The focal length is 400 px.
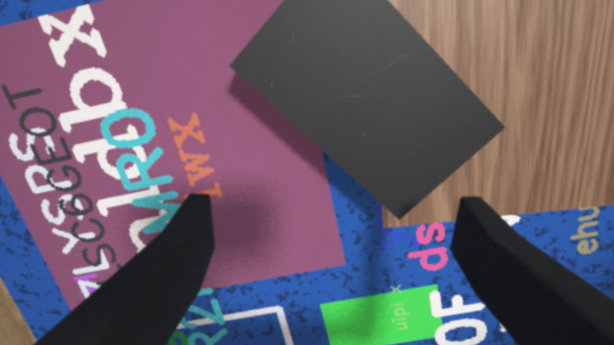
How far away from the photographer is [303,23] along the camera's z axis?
13.9 cm

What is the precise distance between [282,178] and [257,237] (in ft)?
0.114

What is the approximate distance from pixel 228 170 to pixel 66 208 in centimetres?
8.4

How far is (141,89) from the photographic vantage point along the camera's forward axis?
0.577ft

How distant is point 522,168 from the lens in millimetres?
187

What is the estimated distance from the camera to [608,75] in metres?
0.172

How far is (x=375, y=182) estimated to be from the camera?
16.0cm

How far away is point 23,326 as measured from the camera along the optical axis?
1.259 metres

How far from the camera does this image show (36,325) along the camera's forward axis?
0.729ft

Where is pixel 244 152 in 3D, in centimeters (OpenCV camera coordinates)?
(-2.9, -0.9, 18.6)

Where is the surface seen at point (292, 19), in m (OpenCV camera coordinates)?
(-0.005, -0.053, 0.139)

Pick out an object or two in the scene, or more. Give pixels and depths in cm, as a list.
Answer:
- block (367,94): 14.7 cm

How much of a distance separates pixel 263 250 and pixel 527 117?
13.9 cm

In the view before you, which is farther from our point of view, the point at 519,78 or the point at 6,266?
the point at 6,266

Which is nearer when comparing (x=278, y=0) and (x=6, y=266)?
(x=278, y=0)

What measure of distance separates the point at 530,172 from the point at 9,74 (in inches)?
9.41

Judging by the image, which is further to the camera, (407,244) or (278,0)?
(407,244)

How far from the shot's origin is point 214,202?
0.195 metres
